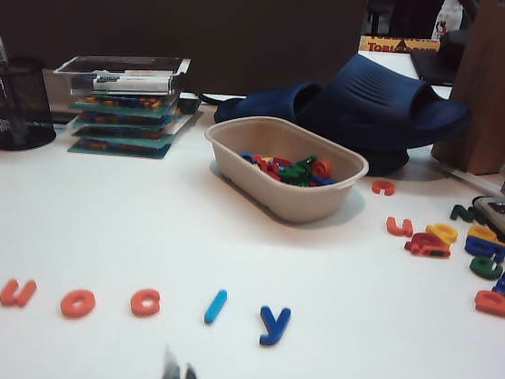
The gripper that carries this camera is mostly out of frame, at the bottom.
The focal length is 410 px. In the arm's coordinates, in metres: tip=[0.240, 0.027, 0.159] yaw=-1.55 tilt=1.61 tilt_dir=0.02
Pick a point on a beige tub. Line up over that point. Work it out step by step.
Beige tub: pixel (287, 195)
Spot straight below the gripper: below the picture
Error right in the picture: about 0.067 m
Error up in the picture: about 0.278 m
Picture right, in the arm's axes = (cos(yaw), sin(yaw)) = (cos(-1.55), sin(-1.55)) = (0.021, -1.000)
Picture up, in the arm's axes = (-sin(yaw), cos(yaw)) = (1.000, 0.021)
Move = error right * picture right + error up * picture up = 0.067 * (0.021, -1.000) + 0.278 * (1.000, 0.021) = (0.279, -0.061) m
Goal = tip + move = (0.240, 0.027) + (0.279, -0.061) = (0.519, -0.034) m
Length of the move = sqrt(0.279^2 + (-0.061)^2) = 0.286 m
Lined up before the move (within 0.02 m)? 0.286 >= 0.02, so no
